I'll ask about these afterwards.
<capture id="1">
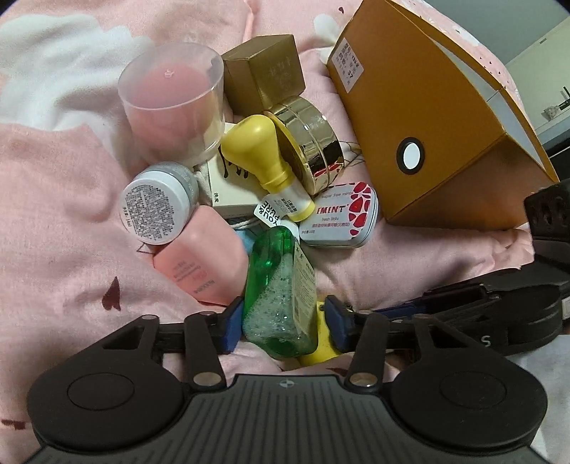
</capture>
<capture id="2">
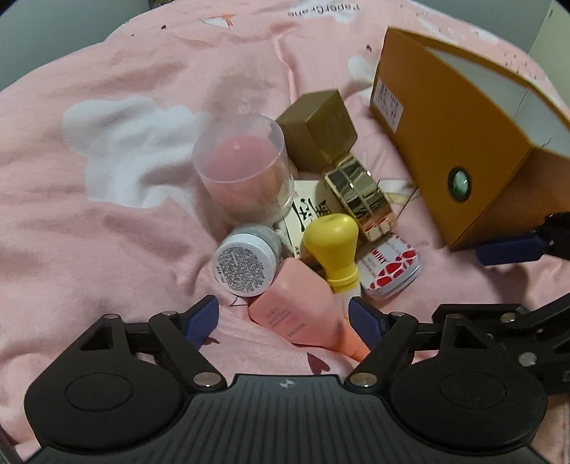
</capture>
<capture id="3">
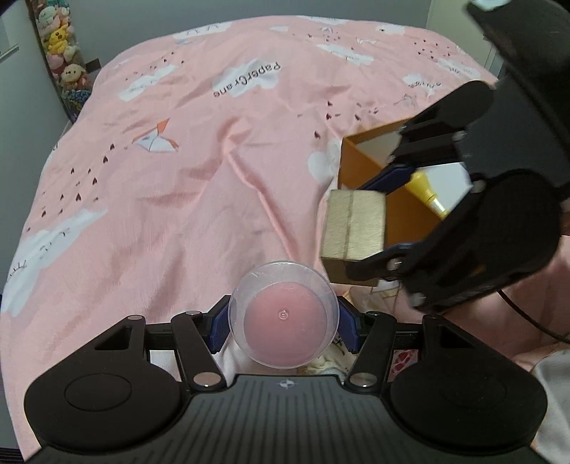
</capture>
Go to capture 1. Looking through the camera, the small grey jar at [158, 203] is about 4.8 inches away.
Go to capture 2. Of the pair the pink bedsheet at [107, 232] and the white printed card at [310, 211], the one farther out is the white printed card.
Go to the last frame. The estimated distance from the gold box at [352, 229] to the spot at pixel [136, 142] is 15.9 inches.
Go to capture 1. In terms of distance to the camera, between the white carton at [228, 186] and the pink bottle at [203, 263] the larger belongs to the white carton.
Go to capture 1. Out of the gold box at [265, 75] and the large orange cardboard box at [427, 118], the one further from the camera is the gold box.
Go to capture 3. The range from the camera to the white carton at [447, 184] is 15.8 inches.
